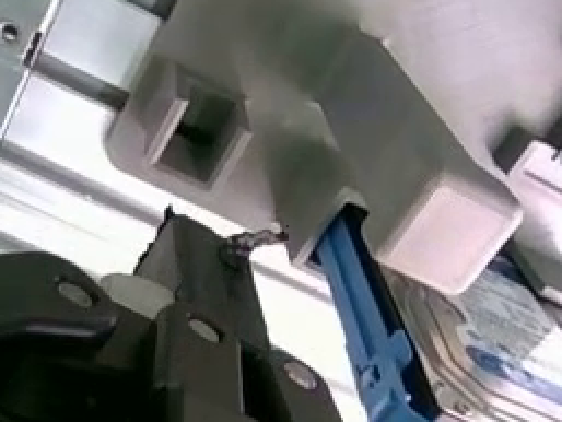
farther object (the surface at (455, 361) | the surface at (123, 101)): the surface at (123, 101)
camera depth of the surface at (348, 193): 327 mm
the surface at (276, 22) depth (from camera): 336 mm
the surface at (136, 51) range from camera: 338 mm
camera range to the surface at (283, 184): 364 mm
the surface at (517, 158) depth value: 358 mm
